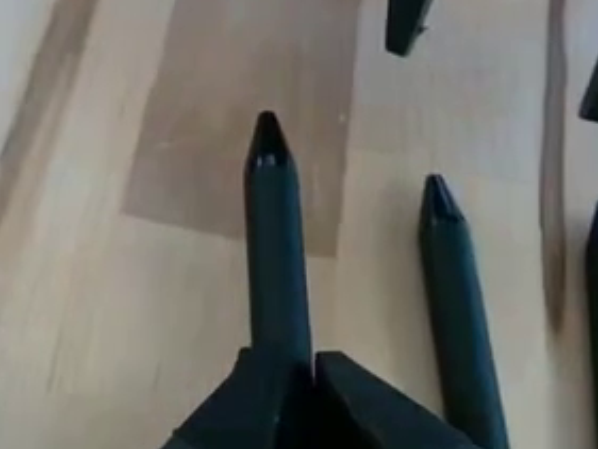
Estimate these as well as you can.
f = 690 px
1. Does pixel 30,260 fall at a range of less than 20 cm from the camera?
yep
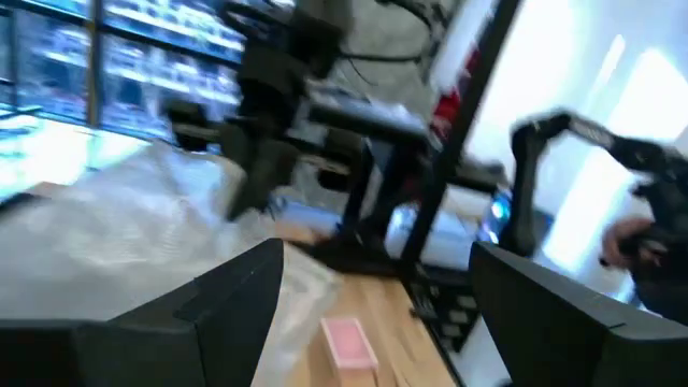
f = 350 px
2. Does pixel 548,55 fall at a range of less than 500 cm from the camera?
yep
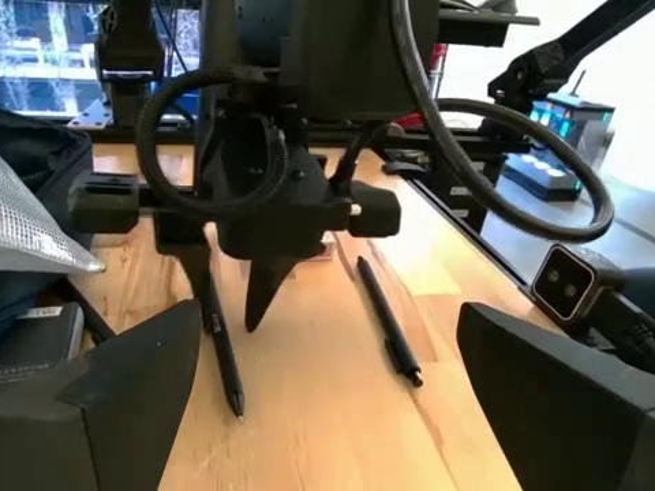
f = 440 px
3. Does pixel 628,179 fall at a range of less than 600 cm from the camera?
yep
